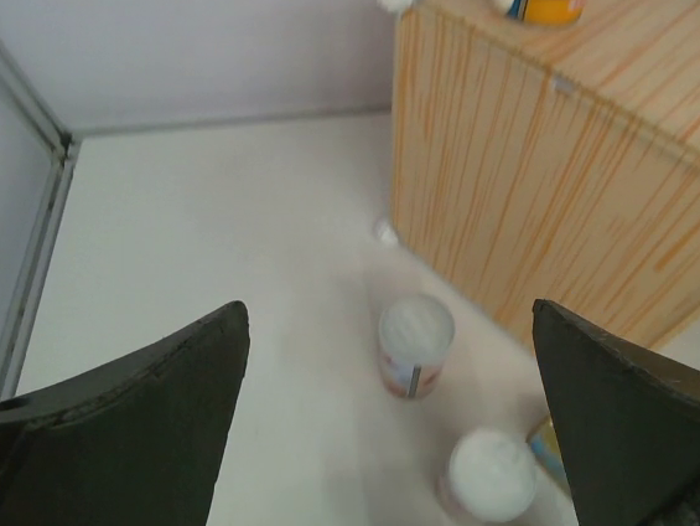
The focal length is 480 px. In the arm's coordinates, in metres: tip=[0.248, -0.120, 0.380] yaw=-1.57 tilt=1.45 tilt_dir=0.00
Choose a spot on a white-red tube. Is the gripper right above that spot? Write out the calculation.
White-red tube: at (416, 347)
Going straight down, the gripper lands at: (377, 485)
Error right in the image ≈ 0.031 m
Error up in the image ≈ 0.091 m
Image right, in the arm's axes = (cos(yaw), sin(yaw)) = (cos(-1.57), sin(-1.57)) = (0.001, -1.000)
Image up, in the arm's axes = (-sin(yaw), cos(yaw)) = (1.000, 0.001)
Move = error right × image right + error up × image up = 0.031 × (0.001, -1.000) + 0.091 × (1.000, 0.001) = (0.091, -0.031) m
Target = tip + move = (0.248, -0.120) + (0.091, -0.031) = (0.339, -0.151) m
Length of the move = √(0.091² + (-0.031)²) = 0.096 m
Lined up (within 0.02 m)? 0.096 ≥ 0.02, so no
